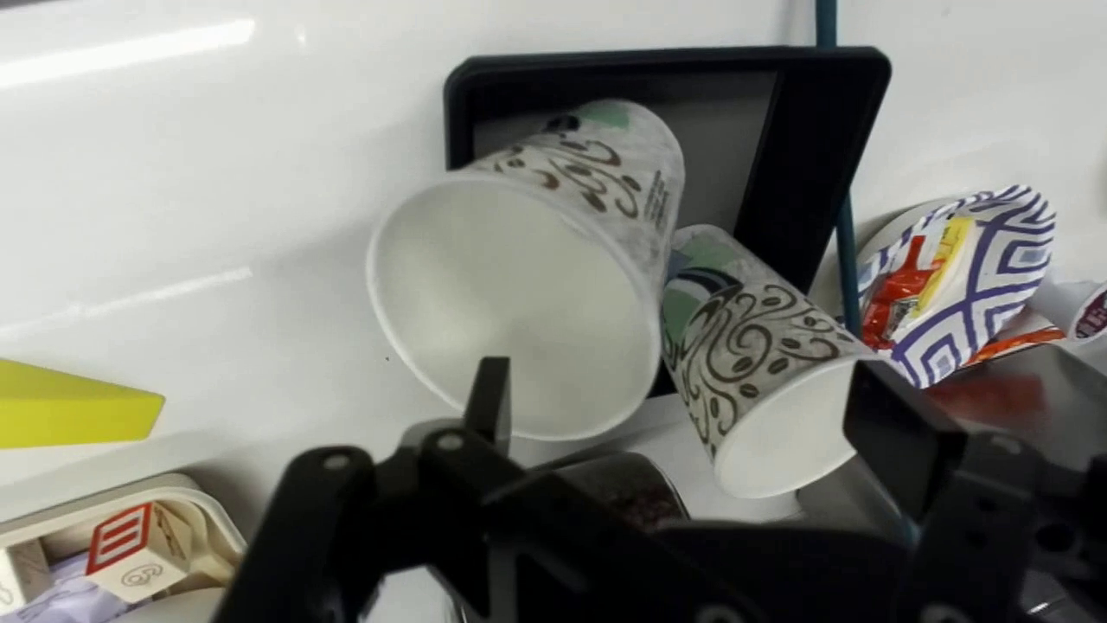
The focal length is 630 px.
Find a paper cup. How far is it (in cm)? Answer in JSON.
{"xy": [516, 262], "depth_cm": 18.1}
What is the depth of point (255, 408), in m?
0.31
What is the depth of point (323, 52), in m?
0.24
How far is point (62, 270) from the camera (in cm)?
25.0
